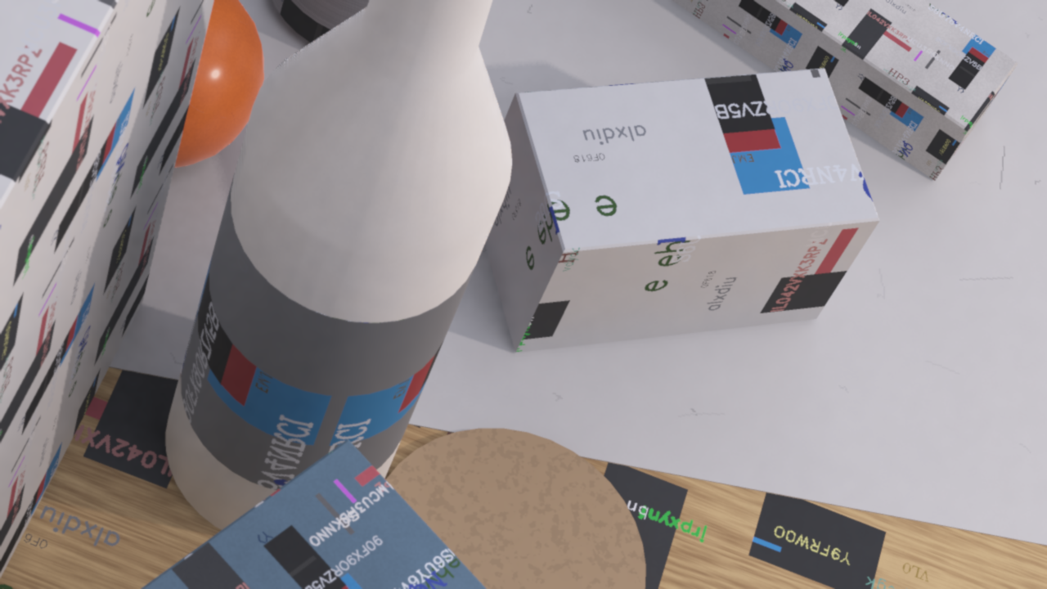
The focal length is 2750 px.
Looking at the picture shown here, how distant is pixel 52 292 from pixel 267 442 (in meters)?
0.138

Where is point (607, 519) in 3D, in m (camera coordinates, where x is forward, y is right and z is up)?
(0.946, 0.029, -0.078)

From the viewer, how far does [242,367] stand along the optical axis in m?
0.832

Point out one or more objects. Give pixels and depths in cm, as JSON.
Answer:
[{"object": "box", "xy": [676, 208], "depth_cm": 93.8}]

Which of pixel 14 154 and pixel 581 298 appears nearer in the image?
pixel 14 154

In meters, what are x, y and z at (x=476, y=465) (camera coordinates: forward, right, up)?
(0.944, -0.016, -0.059)

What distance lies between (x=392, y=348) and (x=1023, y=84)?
1.272 ft

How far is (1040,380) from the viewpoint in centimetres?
102.5

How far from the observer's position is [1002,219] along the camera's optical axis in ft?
3.477

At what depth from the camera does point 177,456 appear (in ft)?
2.980

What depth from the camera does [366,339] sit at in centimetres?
79.9

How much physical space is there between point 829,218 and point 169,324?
23.1cm

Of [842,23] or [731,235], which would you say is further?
[842,23]

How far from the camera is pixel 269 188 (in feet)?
2.502

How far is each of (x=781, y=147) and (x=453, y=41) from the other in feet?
0.886

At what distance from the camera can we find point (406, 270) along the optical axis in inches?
30.28

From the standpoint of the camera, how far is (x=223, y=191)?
0.982 metres

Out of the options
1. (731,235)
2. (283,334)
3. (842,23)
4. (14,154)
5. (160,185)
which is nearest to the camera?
(14,154)
